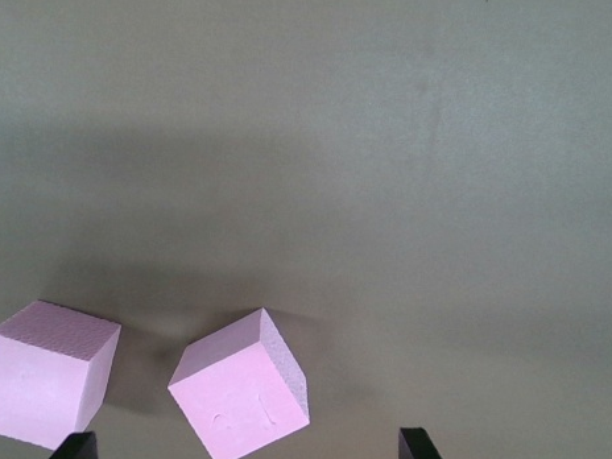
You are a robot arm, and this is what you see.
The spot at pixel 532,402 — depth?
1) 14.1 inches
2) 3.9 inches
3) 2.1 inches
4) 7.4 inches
1) 14.1 inches

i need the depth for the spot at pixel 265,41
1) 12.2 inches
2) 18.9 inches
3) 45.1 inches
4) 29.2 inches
1) 12.2 inches

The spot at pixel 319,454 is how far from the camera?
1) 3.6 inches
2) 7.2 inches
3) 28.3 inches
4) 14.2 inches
4) 14.2 inches

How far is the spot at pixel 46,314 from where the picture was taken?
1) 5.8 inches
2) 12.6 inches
2) 12.6 inches

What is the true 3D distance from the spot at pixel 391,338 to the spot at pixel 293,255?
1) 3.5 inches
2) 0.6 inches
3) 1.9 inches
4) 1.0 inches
1) 3.5 inches

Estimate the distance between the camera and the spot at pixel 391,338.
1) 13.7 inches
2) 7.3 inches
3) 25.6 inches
1) 13.7 inches

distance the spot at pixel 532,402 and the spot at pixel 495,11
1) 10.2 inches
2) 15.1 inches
1) 10.2 inches

